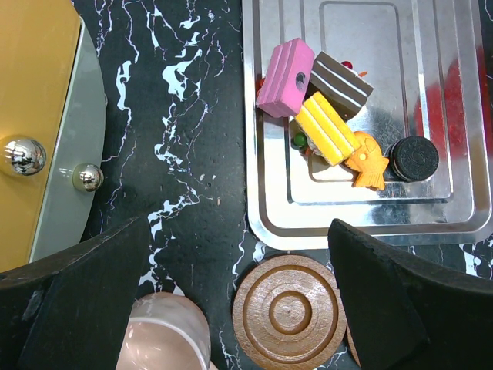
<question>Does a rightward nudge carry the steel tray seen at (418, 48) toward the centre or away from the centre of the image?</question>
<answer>away from the centre</answer>
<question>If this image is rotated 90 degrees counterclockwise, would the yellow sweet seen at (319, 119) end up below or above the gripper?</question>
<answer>above</answer>
